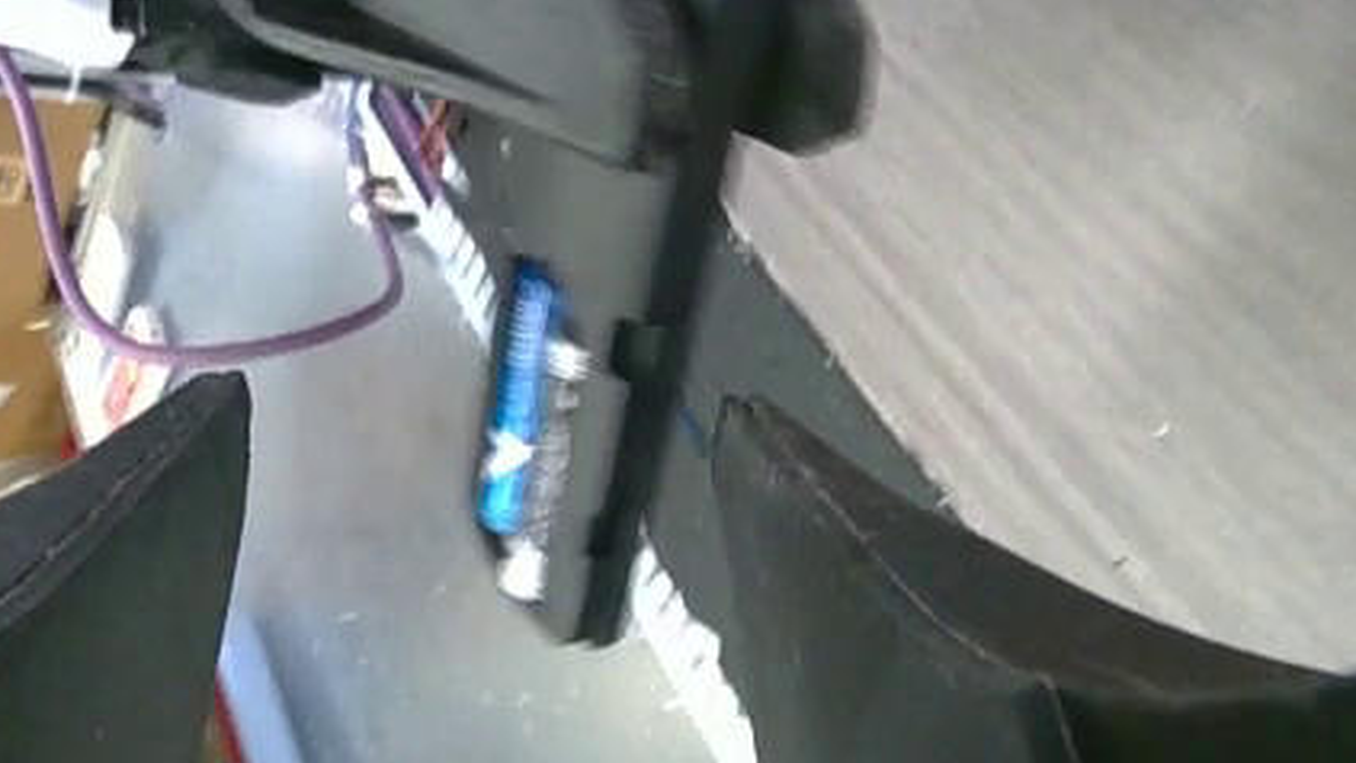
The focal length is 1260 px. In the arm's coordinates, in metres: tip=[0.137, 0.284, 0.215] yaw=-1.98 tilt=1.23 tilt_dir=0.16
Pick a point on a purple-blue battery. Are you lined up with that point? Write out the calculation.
Purple-blue battery: pixel (524, 399)
Where the gripper would land, going straight down: (564, 400)
Error right in the image ≈ -0.010 m
Error up in the image ≈ -0.001 m
Image right, in the arm's axes = (cos(yaw), sin(yaw)) = (cos(-1.98), sin(-1.98)) = (-0.398, -0.917)
Image up, in the arm's axes = (-sin(yaw), cos(yaw)) = (0.917, -0.398)
Move = error right * image right + error up * image up = -0.010 * (-0.398, -0.917) + (-0.001) * (0.917, -0.398) = (0.003, 0.010) m
Target = tip + move = (0.137, 0.284) + (0.003, 0.010) = (0.140, 0.294) m
Length of the move = sqrt(0.003^2 + 0.010^2) = 0.010 m
Lined up (within 0.02 m)? 0.010 < 0.02, so yes
